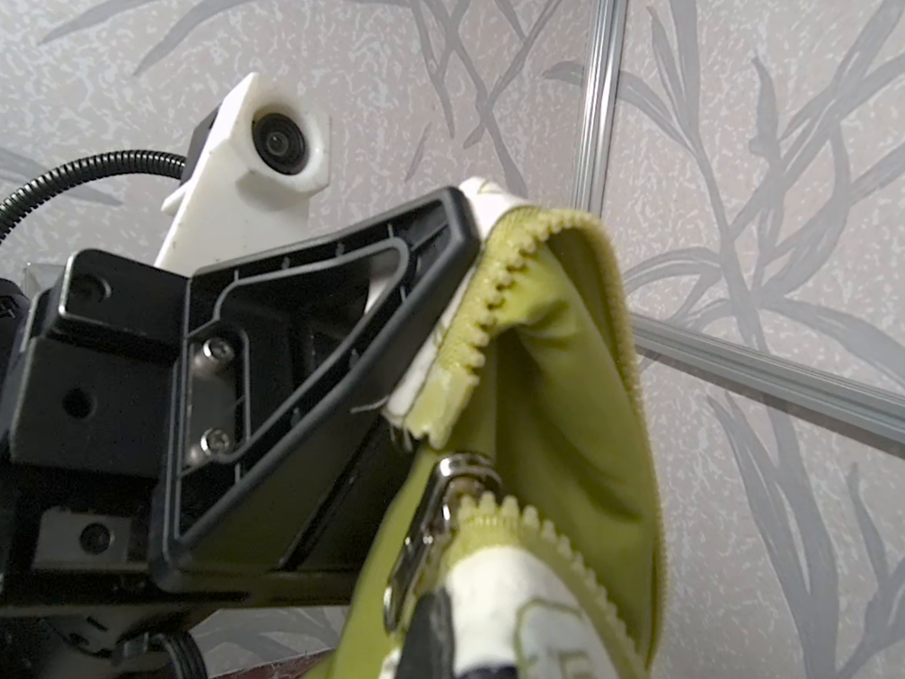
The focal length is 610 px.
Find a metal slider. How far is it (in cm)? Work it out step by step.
Pixel: (427, 534)
Opposite edges: (383, 602), (484, 458)
Size in pixels = √((484 - 383)² + (602 - 458)²) = 176 px
Actual size ≈ 3.0 cm
Distance from the camera = focal length × actual size / size in pixels = 610 × 3.0 / 176 = 10.4 cm
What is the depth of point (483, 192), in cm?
11.3
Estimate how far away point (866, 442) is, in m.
0.533
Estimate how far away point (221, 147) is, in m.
0.182
